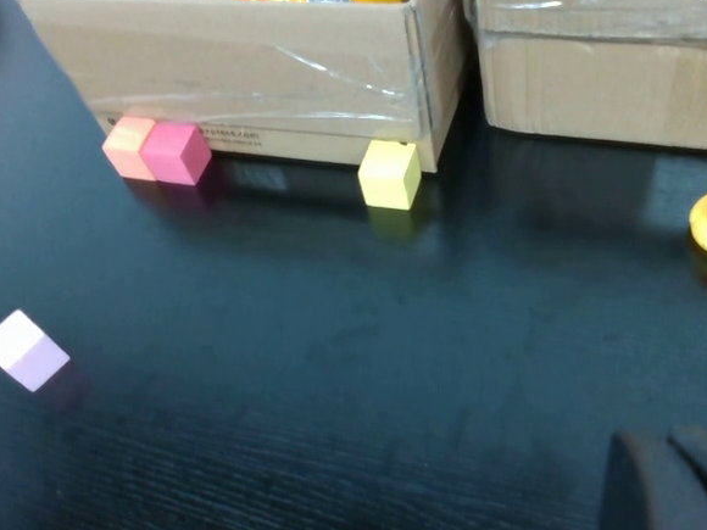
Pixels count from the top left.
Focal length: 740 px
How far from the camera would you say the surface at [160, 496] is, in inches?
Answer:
Its depth is about 18.0 inches.
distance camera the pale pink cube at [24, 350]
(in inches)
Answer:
Somewhere near 20.0 inches.
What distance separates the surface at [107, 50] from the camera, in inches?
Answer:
Somewhere near 22.2 inches.
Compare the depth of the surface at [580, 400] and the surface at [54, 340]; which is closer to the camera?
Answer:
the surface at [580, 400]
